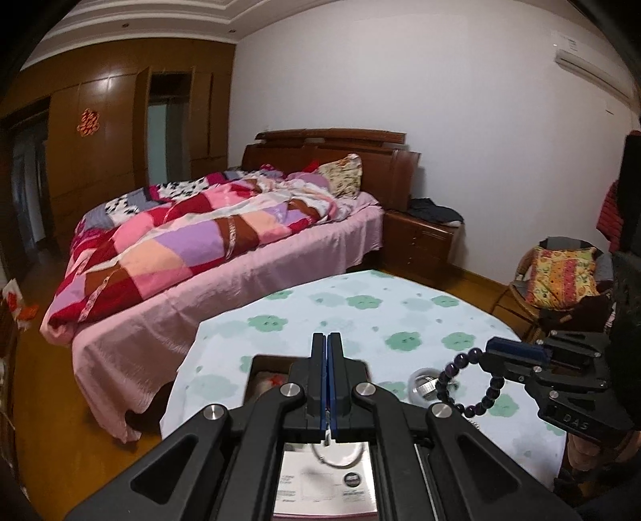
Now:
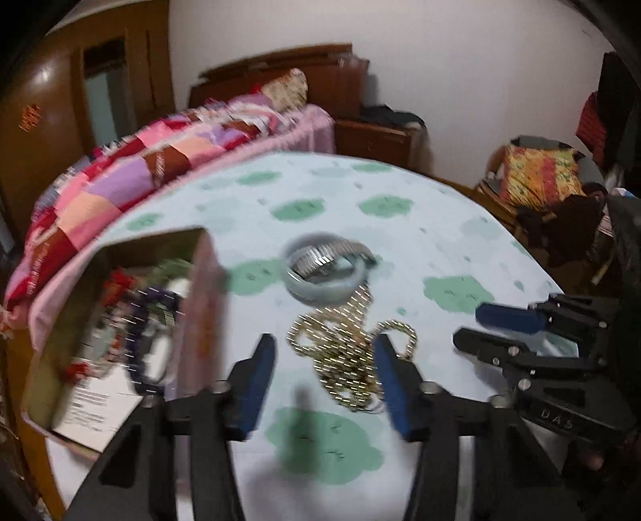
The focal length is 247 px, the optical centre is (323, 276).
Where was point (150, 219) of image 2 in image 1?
[273, 321]
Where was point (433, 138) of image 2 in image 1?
[469, 235]
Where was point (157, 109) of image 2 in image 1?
[210, 157]
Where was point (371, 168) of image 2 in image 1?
[445, 302]
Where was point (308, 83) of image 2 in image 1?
[363, 169]
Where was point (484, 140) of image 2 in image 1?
[515, 237]
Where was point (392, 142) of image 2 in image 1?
[435, 240]
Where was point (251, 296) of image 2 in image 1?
hidden
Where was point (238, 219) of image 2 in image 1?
[361, 343]
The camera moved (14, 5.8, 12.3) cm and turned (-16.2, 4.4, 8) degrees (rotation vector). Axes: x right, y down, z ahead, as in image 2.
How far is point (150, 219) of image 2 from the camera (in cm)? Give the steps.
Same point in image 1: (273, 321)
Lens distortion: too large to triangulate
Depth ≈ 28.8 cm
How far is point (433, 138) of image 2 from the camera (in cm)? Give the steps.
Same point in image 1: (469, 235)
Lens distortion: too large to triangulate
Depth ≈ 147.5 cm
